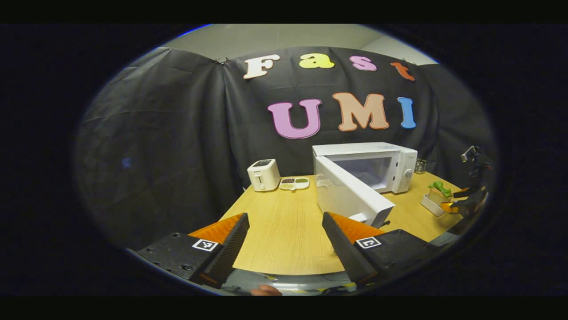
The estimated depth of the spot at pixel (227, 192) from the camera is 83.9 centimetres.
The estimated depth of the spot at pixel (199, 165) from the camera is 66.0 centimetres.
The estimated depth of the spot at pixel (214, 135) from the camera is 75.9 centimetres.
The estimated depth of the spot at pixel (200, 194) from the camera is 64.7 centimetres.
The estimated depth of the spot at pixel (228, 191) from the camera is 84.5 centimetres.
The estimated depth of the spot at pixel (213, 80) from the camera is 70.4 centimetres.
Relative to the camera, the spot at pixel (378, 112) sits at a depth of 70.8 centimetres.
